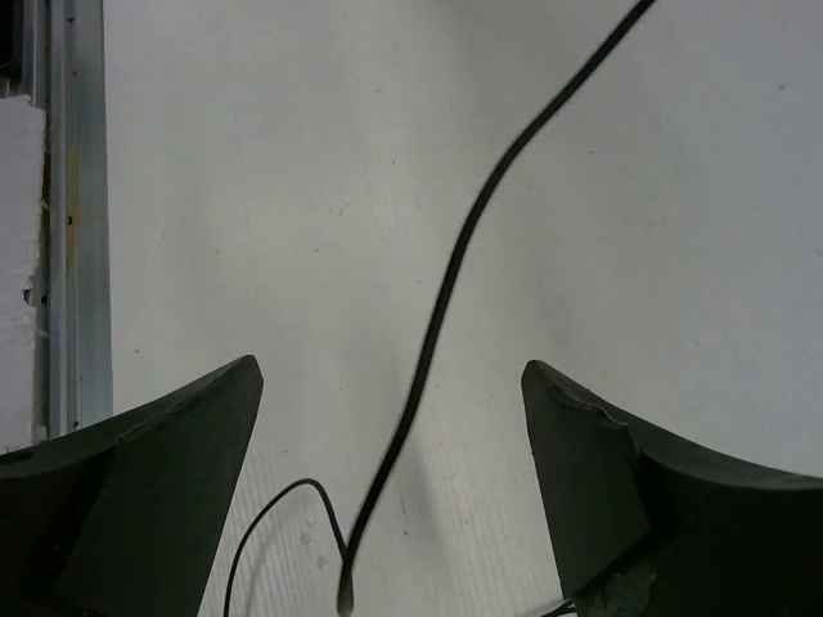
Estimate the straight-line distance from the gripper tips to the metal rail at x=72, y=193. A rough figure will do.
Something like 0.33 m.
